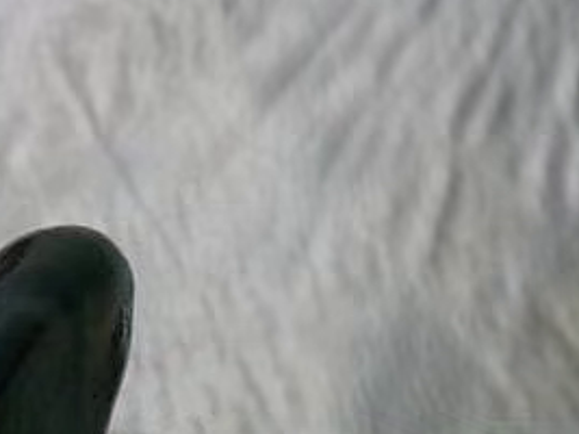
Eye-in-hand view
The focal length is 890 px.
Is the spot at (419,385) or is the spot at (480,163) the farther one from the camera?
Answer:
The spot at (480,163).
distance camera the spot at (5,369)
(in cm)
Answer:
Approximately 7.0cm.
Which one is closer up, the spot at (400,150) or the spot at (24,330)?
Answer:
The spot at (24,330).
